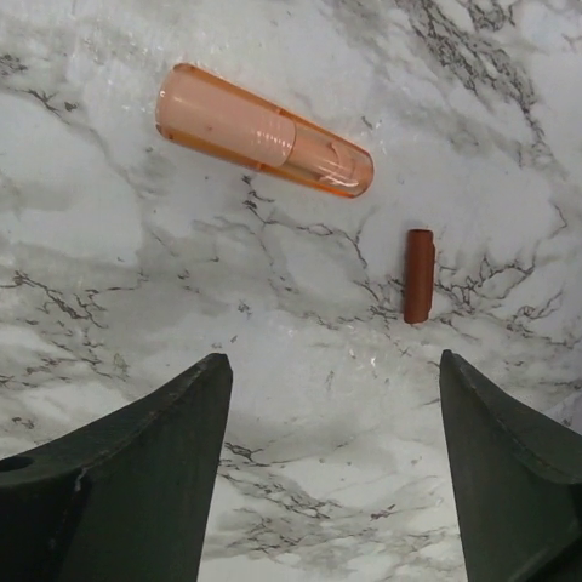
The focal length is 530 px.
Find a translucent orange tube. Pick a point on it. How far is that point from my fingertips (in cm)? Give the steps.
Where the fingertips would meet: at (333, 364), depth ≈ 14.9 cm
Translucent orange tube: at (212, 115), depth ≈ 18.5 cm
Forward = object depth - fingertip depth = 18.5 - 14.9 = 3.6 cm
Right of the fingertips ≈ -4.5 cm
Down from the fingertips ≈ -8.3 cm
Distance = √(forward² + right² + down²) = √(3.6² + (-4.5)² + (-8.3)²) = 10.1 cm
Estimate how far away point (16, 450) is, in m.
0.211
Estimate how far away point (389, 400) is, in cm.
26.0
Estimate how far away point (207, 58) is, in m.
0.193
